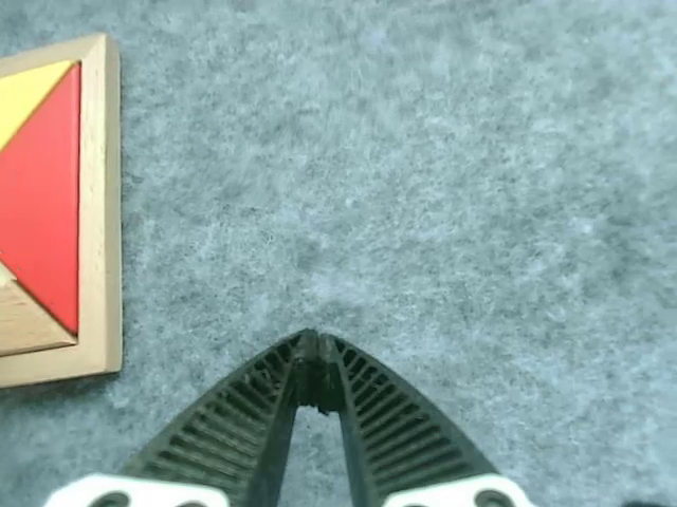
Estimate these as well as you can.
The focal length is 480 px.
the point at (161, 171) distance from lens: 16.5cm
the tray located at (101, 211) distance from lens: 15.6cm
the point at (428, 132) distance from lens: 14.9cm
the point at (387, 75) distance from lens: 15.6cm
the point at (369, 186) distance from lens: 14.9cm
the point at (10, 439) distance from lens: 15.5cm
